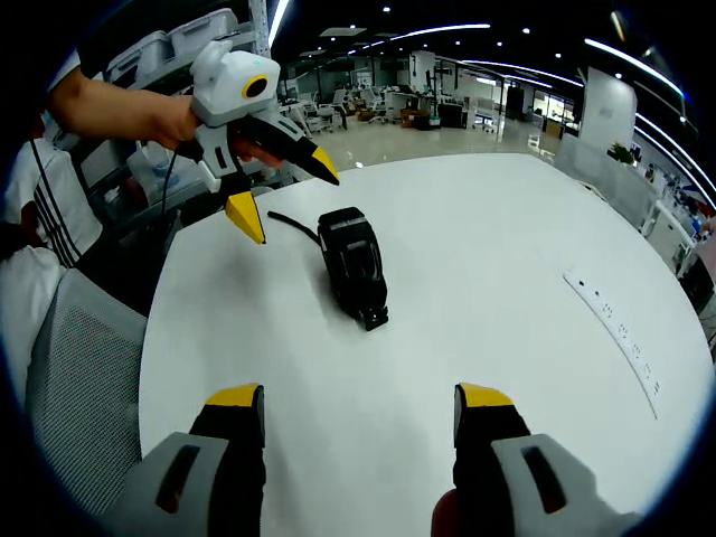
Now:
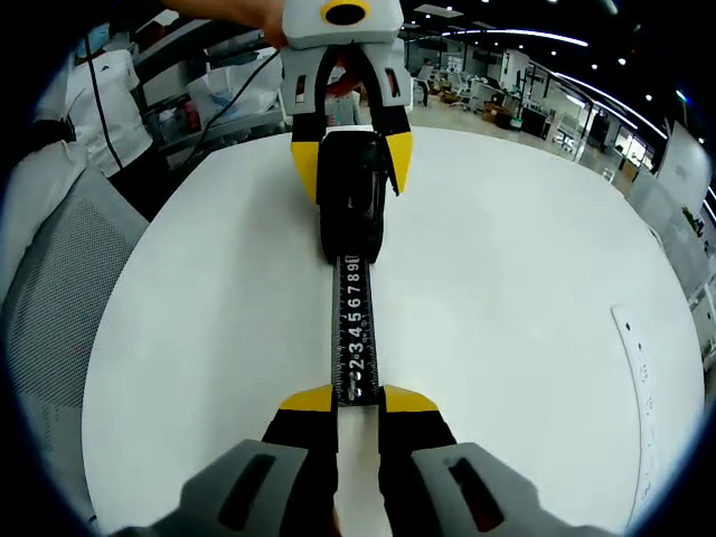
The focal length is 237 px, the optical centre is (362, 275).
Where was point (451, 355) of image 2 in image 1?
[459, 351]
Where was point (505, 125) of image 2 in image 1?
[424, 127]
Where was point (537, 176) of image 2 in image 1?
[474, 184]
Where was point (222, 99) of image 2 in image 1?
[163, 170]
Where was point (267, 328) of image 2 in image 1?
[326, 381]
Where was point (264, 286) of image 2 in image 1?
[305, 351]
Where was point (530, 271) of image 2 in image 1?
[492, 273]
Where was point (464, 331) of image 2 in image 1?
[462, 333]
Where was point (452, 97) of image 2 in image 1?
[369, 114]
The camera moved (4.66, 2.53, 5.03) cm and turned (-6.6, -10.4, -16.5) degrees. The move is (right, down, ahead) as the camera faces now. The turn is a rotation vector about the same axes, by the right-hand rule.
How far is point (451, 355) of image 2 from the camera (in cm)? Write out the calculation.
Same point in image 1: (459, 351)
Lens distortion: too large to triangulate
Depth by eye ≈ 13.7 cm
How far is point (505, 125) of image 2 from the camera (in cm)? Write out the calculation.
Same point in image 1: (424, 127)
Lens distortion: too large to triangulate
Depth by eye ≈ 302.6 cm
